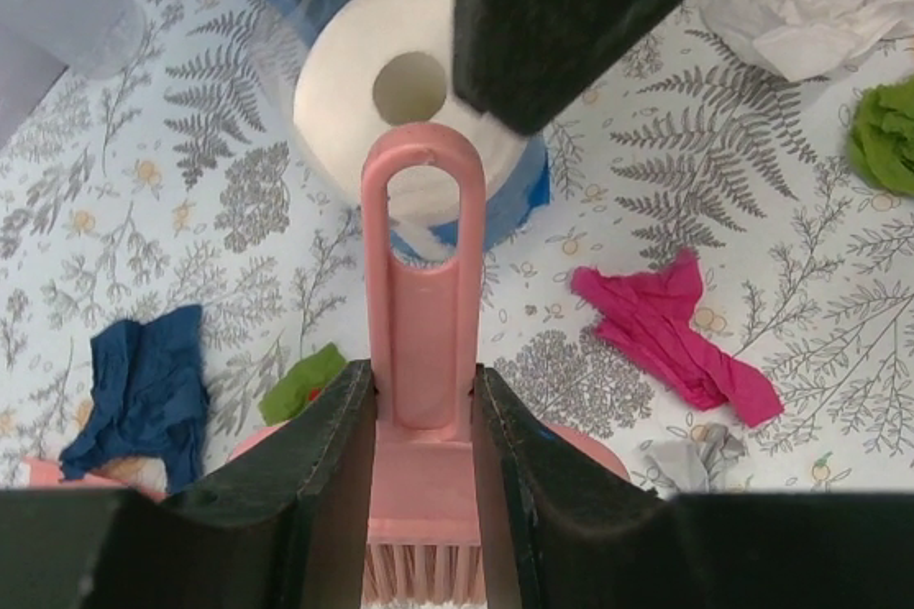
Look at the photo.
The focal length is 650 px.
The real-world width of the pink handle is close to 0.9 inches.
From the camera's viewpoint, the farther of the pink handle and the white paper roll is the white paper roll.
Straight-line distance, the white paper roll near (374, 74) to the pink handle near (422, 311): 7.4 inches.
